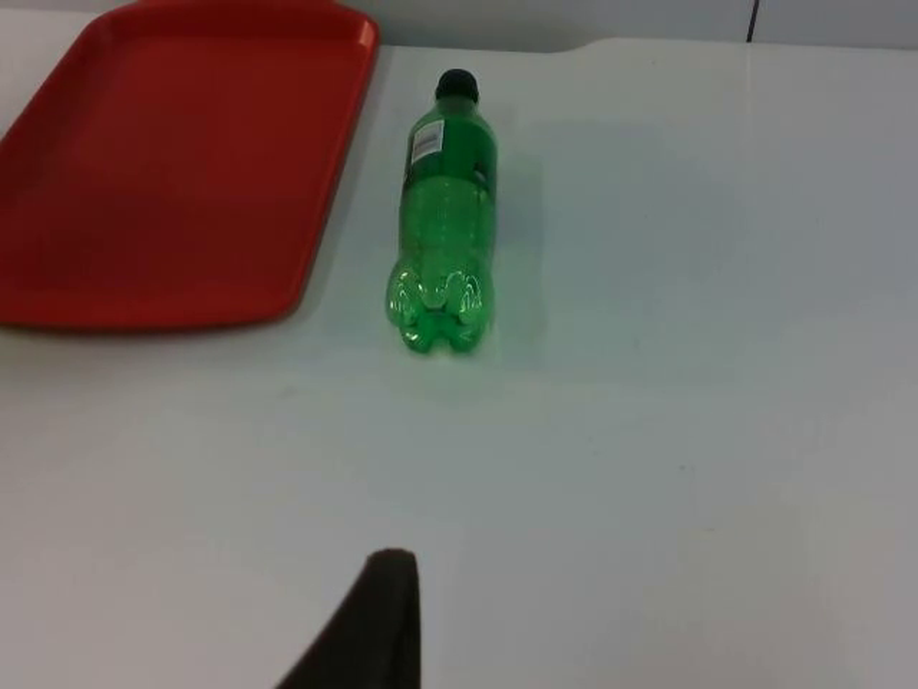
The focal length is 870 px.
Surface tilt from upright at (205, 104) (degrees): 90 deg
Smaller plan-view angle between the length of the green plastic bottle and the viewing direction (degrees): 7 deg
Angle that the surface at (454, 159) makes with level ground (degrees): 15 deg
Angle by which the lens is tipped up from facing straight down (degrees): 42 deg
